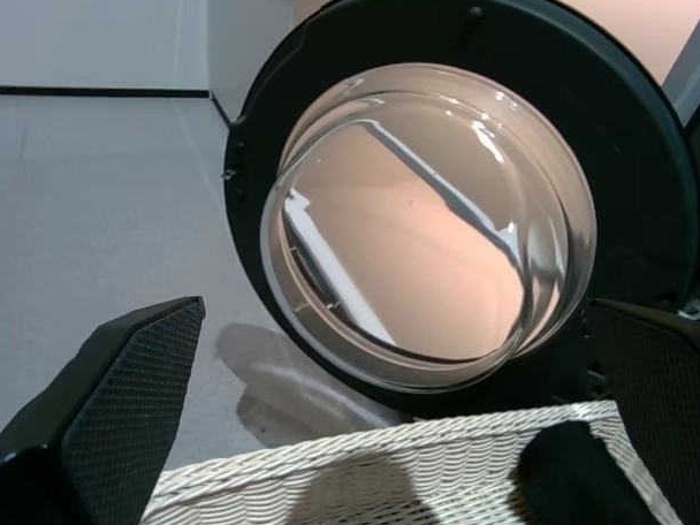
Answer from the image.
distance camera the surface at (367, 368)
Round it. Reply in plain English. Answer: From the viewpoint of this photo, the surface at (367, 368) is 43 centimeters away.
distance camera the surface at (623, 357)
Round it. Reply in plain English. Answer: From the viewpoint of this photo, the surface at (623, 357) is 10 centimeters away.
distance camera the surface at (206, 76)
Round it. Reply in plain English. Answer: From the viewpoint of this photo, the surface at (206, 76) is 151 centimeters away.
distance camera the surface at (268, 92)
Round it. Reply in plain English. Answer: From the viewpoint of this photo, the surface at (268, 92) is 40 centimeters away.
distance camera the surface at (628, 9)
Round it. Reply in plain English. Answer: From the viewpoint of this photo, the surface at (628, 9) is 35 centimeters away.
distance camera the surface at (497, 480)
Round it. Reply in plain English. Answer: From the viewpoint of this photo, the surface at (497, 480) is 36 centimeters away.
